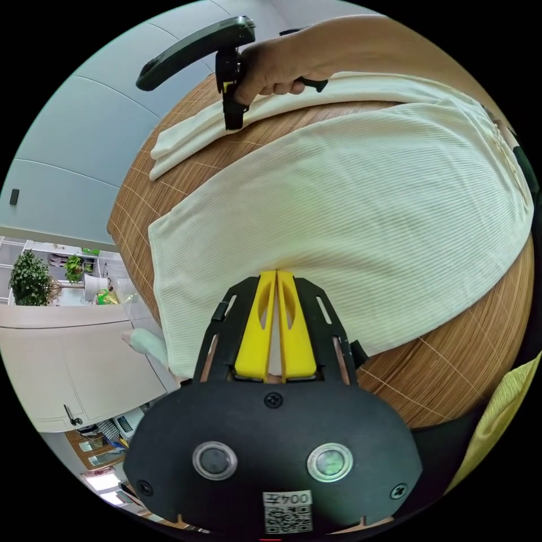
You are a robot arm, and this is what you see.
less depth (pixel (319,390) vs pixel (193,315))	pixel (319,390)
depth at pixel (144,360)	51.0 inches
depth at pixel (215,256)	9.5 inches
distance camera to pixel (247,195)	9.0 inches
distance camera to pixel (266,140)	9.0 inches
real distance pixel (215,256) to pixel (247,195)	4.2 inches
